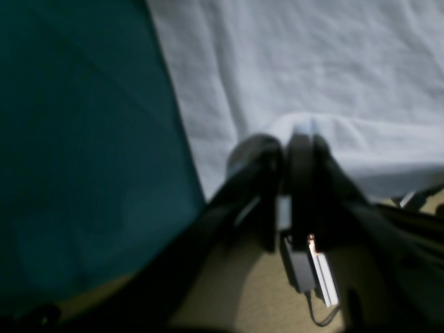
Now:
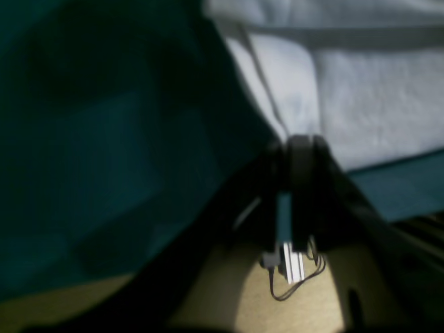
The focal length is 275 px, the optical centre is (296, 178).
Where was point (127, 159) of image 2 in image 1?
[130, 185]
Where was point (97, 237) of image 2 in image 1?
[117, 239]
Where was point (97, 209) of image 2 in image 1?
[115, 220]
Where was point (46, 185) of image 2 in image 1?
[84, 208]
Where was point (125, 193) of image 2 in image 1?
[131, 208]
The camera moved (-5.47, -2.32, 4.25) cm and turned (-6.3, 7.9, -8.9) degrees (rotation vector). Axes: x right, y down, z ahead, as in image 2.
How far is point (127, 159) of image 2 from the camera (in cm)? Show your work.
Same point in image 1: (130, 185)
Lens distortion: small
Without the rotation = (130, 185) rotated by (6.3, -7.9, 8.9) degrees = (75, 122)
Shift in x = 75 − 127 = -52 px
Pixels from centre = 75 − 296 = -221 px
Depth = (focal length × move right − pixels from centre × move ahead) ÷ shift = (275 × (-5.47) − (-221) × 4.25) ÷ (-52) = (-1504.25 − (-939.25)) ÷ (-52) = -565 ÷ (-52) = 10.9 cm
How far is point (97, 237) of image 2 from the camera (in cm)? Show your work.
Same point in image 1: (117, 239)
Lens distortion: small
Without the rotation = (117, 239) rotated by (6.3, -7.9, 8.9) degrees = (54, 179)
Shift in y = 179 − 237 = -58 px
Pixels from centre = 179 − 178 = 1 px
Depth = (focal length × move down − pixels from centre × move ahead) ÷ shift = (275 × (-2.32) − 1 × 4.25) ÷ (-58) = (-638 − 4.25) ÷ (-58) = -642.25 ÷ (-58) = 11.1 cm
